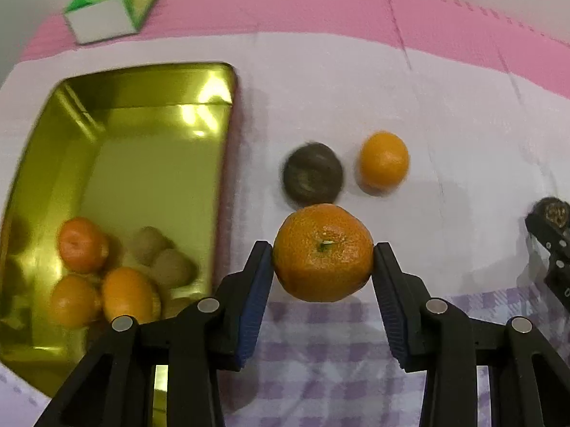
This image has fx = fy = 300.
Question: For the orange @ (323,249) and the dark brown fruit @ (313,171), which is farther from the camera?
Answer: The dark brown fruit.

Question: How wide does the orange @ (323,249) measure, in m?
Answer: Approximately 0.037 m.

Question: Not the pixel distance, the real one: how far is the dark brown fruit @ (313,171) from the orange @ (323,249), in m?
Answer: Approximately 0.084 m.

